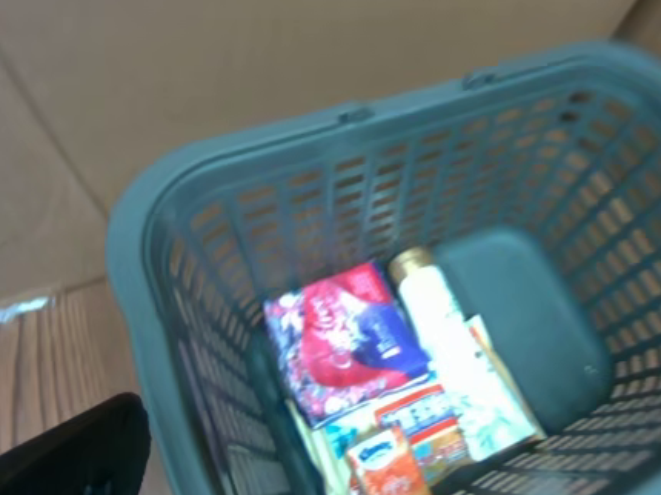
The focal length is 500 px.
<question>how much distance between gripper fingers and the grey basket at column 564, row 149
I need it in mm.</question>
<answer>448mm</answer>
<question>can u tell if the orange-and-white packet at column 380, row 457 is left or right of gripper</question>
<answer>left</answer>
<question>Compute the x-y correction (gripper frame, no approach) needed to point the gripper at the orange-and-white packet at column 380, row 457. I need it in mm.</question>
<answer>left 17mm, down 268mm</answer>
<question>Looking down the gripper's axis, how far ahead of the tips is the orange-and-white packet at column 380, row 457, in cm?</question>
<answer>22.4cm</answer>
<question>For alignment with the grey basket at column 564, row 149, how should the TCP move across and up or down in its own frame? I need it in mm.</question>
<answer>right 161mm, down 60mm</answer>
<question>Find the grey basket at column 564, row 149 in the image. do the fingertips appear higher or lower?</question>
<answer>lower</answer>
